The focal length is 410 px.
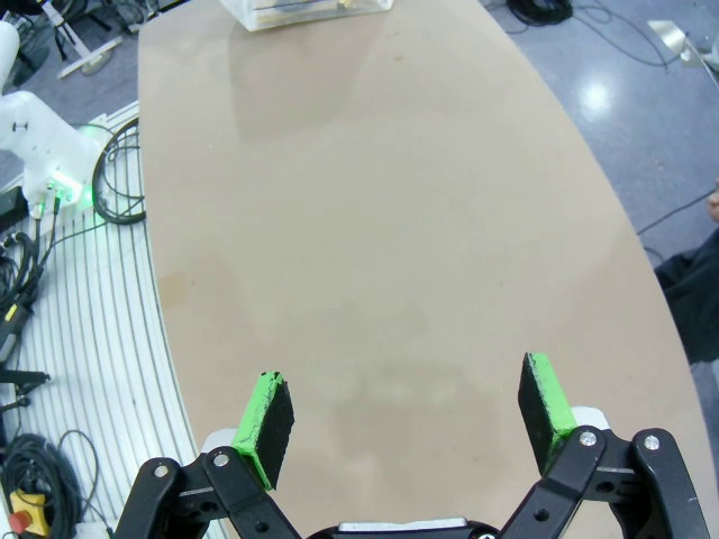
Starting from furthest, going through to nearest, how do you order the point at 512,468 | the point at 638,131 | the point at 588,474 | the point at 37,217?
1. the point at 638,131
2. the point at 37,217
3. the point at 512,468
4. the point at 588,474

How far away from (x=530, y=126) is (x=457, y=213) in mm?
177

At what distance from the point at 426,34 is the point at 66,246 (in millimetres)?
695

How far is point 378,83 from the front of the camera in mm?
520

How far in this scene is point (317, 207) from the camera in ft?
1.511

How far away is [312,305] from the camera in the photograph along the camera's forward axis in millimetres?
425

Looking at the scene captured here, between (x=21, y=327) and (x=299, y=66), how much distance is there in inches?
25.10

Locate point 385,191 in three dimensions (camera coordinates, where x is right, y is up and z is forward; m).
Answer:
(0.023, 0.098, 0.465)

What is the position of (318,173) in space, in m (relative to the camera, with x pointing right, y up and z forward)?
(-0.057, 0.123, 0.475)

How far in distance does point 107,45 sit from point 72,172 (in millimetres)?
1952

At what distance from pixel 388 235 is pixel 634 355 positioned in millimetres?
320

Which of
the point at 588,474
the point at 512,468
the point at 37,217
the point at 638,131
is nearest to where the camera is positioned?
the point at 588,474

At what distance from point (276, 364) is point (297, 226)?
6.11 inches

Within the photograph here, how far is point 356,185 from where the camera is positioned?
468mm

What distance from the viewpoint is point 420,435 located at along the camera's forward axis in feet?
1.254

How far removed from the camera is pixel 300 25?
1.871 ft

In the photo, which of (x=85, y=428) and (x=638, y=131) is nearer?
(x=85, y=428)

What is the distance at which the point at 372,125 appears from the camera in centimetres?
49.6

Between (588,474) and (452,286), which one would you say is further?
(452,286)

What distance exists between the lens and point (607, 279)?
425 millimetres

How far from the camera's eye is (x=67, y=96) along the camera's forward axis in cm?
171.8

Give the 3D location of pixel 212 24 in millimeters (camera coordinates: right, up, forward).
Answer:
(-271, 447, 591)
